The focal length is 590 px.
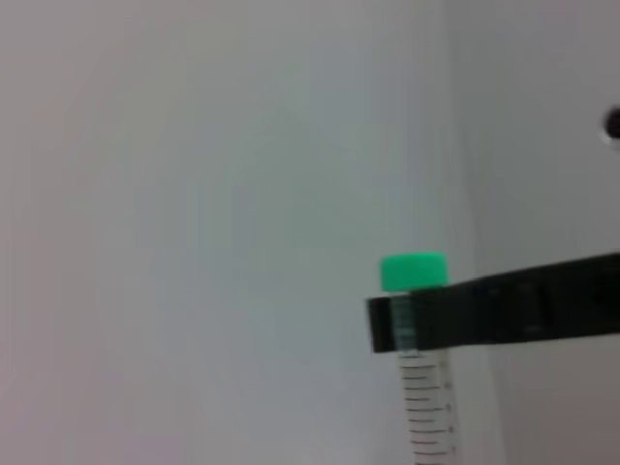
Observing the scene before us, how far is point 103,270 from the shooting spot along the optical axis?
32.5 centimetres

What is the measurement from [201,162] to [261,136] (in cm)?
6.5

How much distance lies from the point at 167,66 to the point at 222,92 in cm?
4.7

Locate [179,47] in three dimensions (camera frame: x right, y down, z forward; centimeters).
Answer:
(-8.0, -12.2, 38.6)

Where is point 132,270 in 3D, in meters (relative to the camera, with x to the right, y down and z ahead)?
(-0.098, 0.020, 0.339)

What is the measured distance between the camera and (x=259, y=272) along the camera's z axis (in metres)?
0.419

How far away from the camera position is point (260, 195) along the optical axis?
1.409ft

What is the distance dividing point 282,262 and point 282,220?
3.2 centimetres

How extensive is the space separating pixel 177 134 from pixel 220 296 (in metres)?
0.109

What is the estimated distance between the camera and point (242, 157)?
42.0 centimetres

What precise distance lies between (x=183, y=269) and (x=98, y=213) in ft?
0.212

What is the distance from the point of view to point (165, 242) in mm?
359

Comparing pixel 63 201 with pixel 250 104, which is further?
pixel 250 104

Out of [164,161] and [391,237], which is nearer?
[164,161]

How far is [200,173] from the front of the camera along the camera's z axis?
387 mm

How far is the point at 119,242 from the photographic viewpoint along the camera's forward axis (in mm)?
335

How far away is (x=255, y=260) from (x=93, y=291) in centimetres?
12.6

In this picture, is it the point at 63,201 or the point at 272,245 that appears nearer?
the point at 63,201

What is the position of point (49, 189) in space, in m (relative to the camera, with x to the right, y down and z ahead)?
(-0.131, -0.024, 0.308)

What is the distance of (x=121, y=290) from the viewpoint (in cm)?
33.2

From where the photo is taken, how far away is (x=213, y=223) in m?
0.391
